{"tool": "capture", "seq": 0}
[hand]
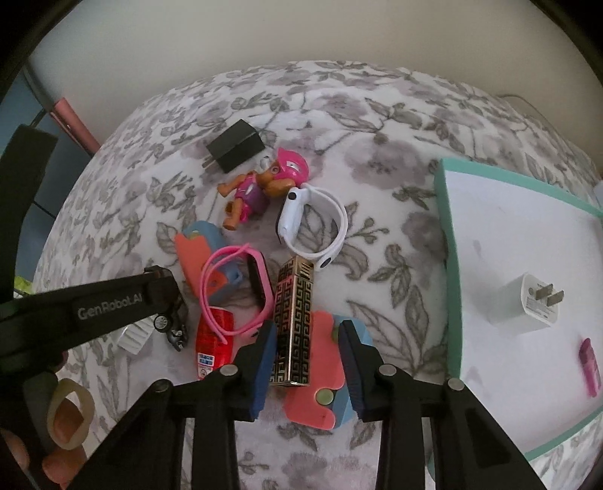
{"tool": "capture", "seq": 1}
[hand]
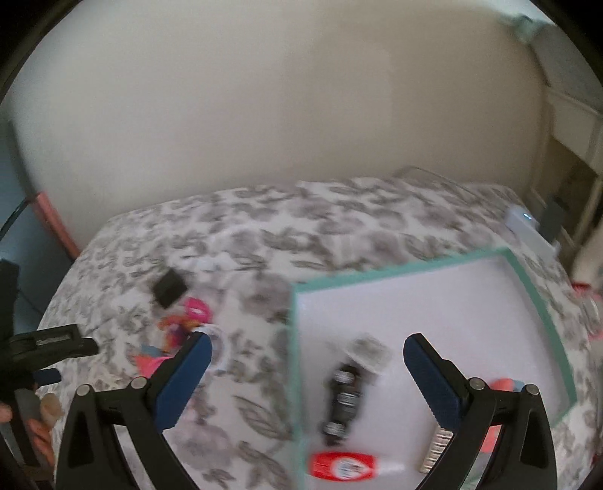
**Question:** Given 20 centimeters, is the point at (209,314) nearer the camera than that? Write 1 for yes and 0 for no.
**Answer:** 0

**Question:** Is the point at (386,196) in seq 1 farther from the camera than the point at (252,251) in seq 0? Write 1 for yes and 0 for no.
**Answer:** 1

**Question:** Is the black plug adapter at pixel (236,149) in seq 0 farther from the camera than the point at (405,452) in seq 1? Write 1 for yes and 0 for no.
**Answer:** 1

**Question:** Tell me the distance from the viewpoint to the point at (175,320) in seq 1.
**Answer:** 25.0 centimeters.

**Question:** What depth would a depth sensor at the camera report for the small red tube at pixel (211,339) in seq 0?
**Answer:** 14.0 centimeters.

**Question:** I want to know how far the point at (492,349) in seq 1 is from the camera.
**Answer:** 17.5 centimeters.

